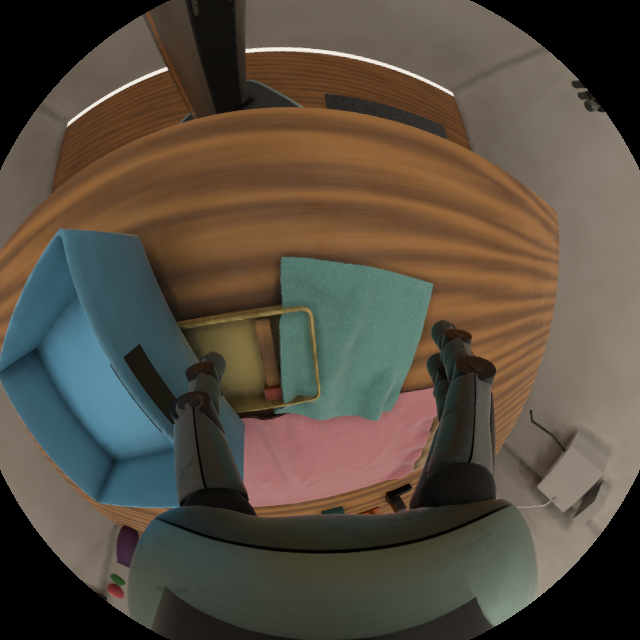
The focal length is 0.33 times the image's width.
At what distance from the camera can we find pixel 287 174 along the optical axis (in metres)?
0.18

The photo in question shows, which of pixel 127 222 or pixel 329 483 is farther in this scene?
pixel 329 483

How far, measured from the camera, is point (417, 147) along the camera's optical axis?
0.20 meters

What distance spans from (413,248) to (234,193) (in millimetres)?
215

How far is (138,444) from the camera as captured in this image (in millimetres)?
189

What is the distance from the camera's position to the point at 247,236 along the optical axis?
0.632 ft

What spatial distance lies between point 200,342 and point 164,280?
0.08 m

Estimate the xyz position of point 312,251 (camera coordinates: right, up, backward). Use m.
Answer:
(-0.008, 0.071, -0.212)

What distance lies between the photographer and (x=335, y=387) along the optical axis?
0.25 m

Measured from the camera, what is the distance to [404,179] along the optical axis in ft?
0.69

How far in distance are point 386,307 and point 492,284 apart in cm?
24.5

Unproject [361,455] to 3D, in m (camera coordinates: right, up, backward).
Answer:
(0.074, -0.242, -0.323)

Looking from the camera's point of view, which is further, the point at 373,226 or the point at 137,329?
the point at 373,226

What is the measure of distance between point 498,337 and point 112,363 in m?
0.56

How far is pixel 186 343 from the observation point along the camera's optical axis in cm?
17.4

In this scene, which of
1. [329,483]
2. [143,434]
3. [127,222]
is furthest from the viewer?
[329,483]

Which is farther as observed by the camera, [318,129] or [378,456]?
[378,456]

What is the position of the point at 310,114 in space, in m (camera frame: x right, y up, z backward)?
(-0.011, 0.235, -0.162)

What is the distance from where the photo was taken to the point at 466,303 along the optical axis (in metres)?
0.29

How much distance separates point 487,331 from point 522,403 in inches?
26.12

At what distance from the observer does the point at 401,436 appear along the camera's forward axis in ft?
1.09

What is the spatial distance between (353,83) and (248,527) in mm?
1561

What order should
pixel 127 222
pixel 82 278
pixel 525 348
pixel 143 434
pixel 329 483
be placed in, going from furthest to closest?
pixel 525 348 > pixel 329 483 > pixel 143 434 > pixel 127 222 > pixel 82 278
